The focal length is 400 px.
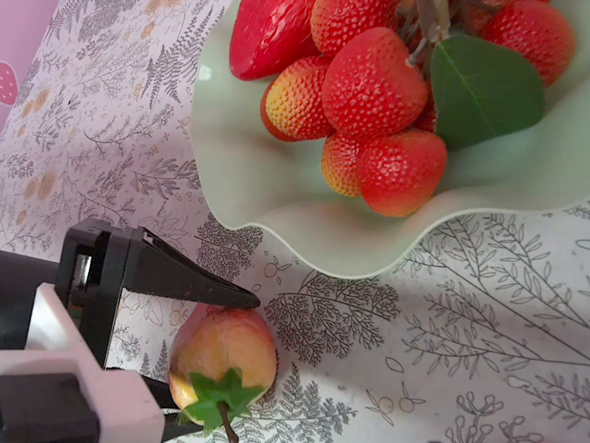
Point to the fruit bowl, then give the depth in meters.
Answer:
(308, 245), 0.173 meters

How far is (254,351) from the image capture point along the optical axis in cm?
17.8

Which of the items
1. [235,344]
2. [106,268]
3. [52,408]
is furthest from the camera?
[235,344]

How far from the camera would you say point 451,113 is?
17.3cm

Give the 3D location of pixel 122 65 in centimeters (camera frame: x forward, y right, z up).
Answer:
(45.4, -20.8, 17.4)

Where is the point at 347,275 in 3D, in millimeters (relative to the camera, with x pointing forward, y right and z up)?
(159, 18, -20)

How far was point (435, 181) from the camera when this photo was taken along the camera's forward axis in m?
0.182

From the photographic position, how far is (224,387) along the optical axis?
167 millimetres

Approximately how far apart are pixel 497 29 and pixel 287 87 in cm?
9.0

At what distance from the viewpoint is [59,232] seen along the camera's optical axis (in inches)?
15.55

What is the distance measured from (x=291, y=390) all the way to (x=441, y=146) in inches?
5.29

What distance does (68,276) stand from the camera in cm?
14.1

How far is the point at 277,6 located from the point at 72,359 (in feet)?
0.632

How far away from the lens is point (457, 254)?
8.07 inches

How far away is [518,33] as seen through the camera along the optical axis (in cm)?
18.8

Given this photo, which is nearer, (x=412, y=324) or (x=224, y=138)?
(x=412, y=324)

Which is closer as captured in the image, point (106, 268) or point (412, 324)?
point (106, 268)

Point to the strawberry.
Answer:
(277, 11)

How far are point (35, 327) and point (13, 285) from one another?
1.00 inches
